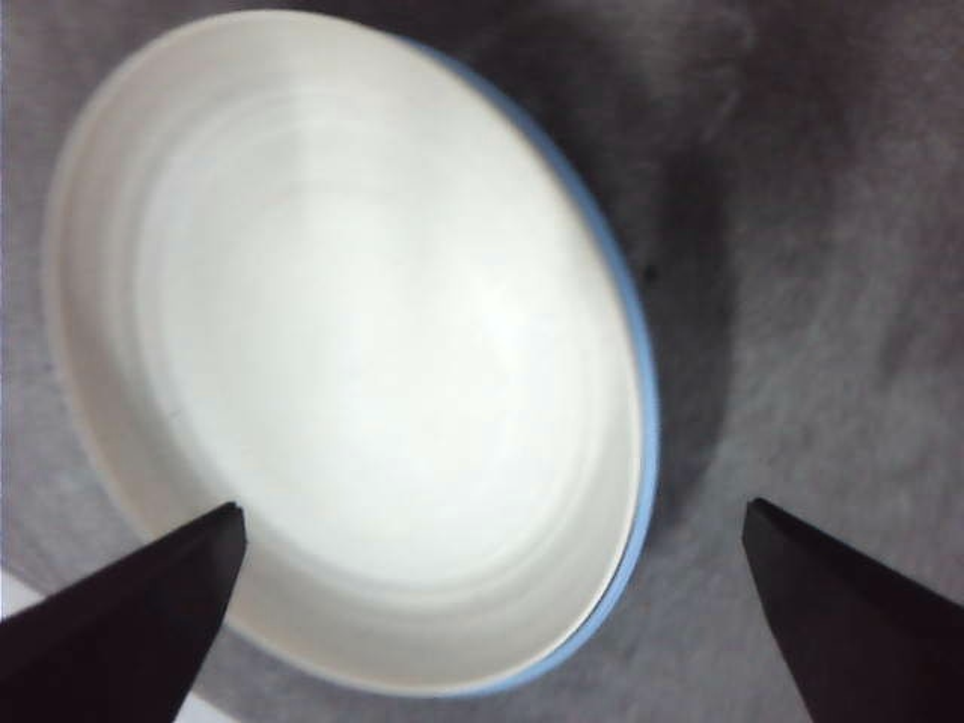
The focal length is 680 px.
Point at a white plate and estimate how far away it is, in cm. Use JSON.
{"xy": [342, 312], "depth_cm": 22.1}
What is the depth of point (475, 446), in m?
0.213
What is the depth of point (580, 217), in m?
0.166
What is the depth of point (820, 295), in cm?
15.5
